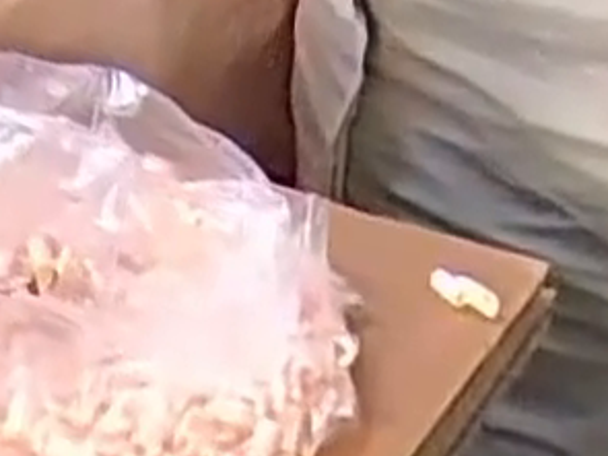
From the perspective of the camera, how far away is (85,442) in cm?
42.6

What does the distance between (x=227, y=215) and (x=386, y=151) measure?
0.246 meters

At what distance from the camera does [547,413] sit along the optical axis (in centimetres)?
73.3

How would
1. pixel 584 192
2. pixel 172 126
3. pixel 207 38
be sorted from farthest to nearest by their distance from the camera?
pixel 207 38 > pixel 584 192 > pixel 172 126

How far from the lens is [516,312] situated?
508 mm

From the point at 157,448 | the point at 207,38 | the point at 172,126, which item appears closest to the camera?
the point at 157,448

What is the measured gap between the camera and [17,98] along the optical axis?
1.599ft

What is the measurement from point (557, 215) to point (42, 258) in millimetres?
249

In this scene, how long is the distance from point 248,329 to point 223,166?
0.221 ft

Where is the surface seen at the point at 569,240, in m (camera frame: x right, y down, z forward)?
(0.114, 0.005, 0.664)

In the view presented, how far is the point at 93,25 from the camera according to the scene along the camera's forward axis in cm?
88.8

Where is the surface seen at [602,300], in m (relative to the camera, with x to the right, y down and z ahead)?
(0.128, 0.031, 0.667)

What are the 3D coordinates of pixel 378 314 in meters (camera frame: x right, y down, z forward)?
(0.024, 0.029, 0.506)

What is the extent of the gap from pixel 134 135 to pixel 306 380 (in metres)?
0.117

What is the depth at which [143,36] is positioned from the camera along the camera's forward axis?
2.961 ft

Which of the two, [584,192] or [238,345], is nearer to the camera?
[238,345]

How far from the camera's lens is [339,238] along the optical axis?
0.532 meters

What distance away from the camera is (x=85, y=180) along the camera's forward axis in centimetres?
40.6

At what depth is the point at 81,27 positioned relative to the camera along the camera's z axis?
0.886 m

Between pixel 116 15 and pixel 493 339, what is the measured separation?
448mm

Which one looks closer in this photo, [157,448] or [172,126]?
[157,448]

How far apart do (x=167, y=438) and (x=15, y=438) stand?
4.4 cm
